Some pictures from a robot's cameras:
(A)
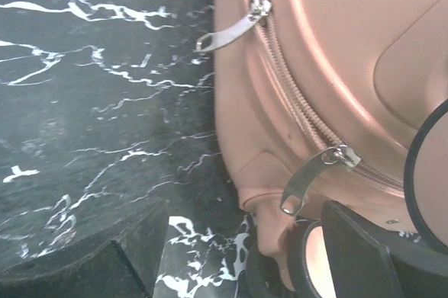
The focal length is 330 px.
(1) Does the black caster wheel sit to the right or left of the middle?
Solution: right
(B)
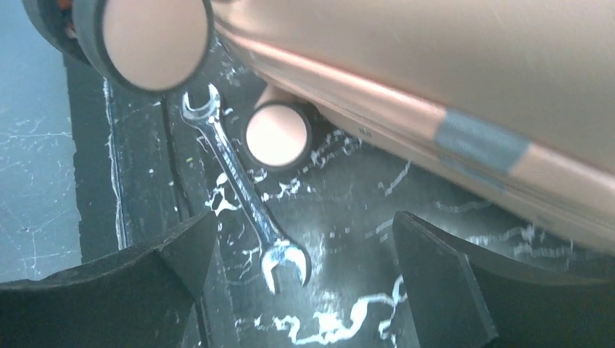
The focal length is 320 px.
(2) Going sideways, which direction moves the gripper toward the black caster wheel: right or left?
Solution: left
